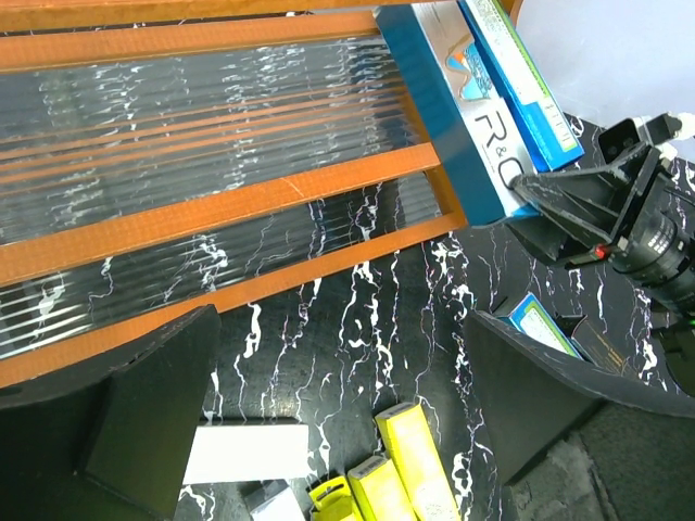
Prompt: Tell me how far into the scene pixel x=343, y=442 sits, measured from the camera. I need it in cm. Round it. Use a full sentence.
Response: The camera is separated from pixel x=343, y=442 by 42 centimeters.

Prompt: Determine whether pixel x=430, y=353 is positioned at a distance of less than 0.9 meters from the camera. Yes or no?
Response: yes

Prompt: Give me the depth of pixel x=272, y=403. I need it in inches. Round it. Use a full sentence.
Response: Measured from the camera, pixel x=272, y=403 is 16 inches away.

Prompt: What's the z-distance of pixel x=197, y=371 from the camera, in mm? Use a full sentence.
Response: From where the picture was taken, pixel x=197, y=371 is about 125 millimeters away.

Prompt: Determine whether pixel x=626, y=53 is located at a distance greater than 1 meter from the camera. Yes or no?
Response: no

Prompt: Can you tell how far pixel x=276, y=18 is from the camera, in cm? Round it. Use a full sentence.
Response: The depth of pixel x=276, y=18 is 32 centimeters.

